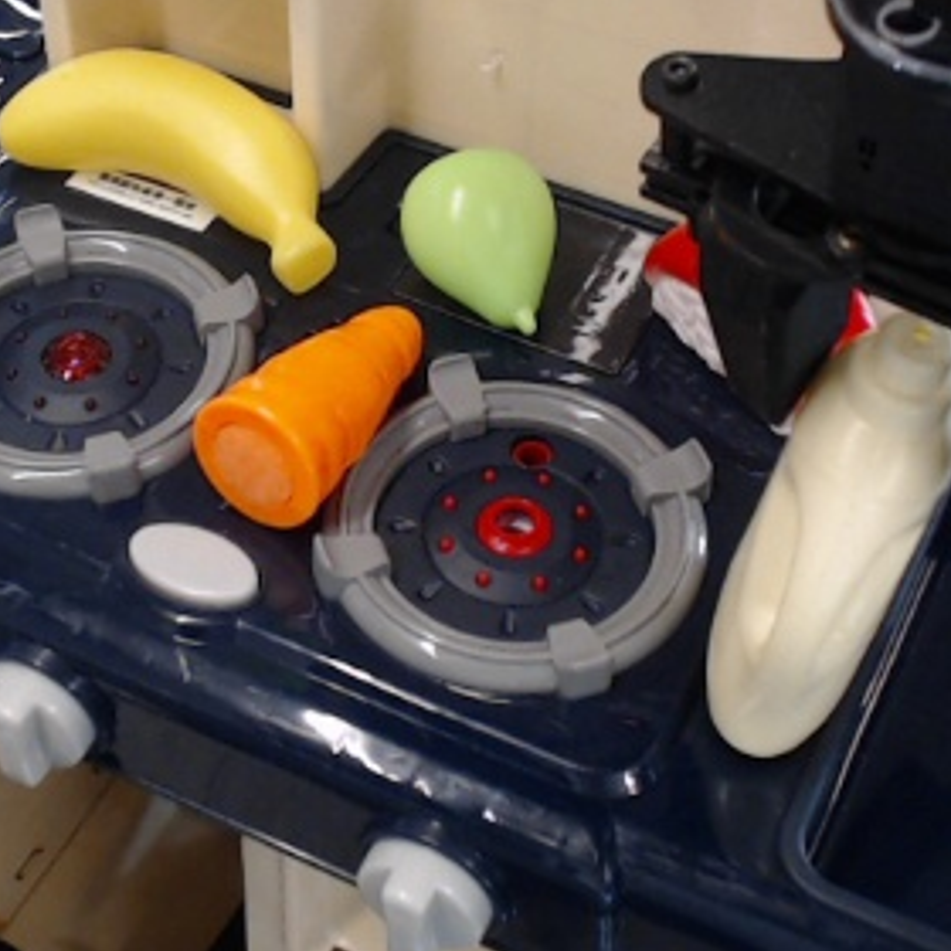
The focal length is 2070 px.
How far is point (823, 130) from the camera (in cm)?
32.1
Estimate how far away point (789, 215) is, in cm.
33.5
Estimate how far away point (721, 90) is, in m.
0.328
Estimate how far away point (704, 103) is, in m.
0.327
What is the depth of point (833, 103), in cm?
32.4
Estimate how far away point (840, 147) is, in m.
0.304
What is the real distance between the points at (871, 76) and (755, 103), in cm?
4.0
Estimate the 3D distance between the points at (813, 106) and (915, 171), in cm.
3.1
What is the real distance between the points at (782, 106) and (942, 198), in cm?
3.6
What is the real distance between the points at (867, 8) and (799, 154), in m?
0.047
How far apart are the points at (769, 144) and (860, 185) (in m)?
0.020
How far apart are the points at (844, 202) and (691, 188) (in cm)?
3.7
